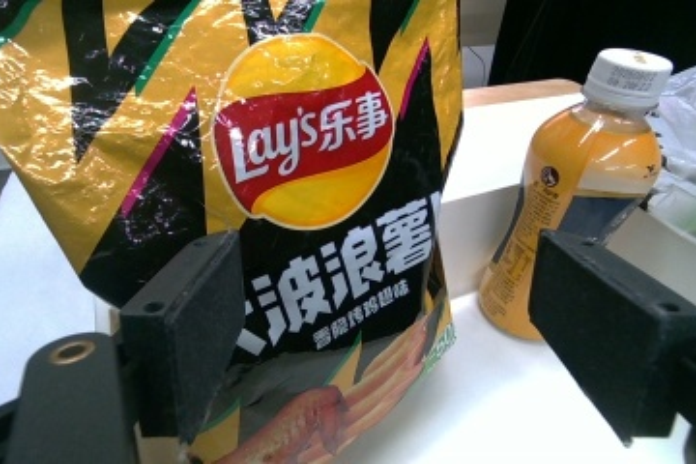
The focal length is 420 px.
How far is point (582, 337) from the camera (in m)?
0.084
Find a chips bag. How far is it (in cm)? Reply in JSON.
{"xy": [225, 145], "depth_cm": 11.0}
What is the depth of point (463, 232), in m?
0.257
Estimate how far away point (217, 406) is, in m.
0.126
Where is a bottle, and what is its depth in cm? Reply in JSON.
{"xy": [577, 182], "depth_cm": 19.7}
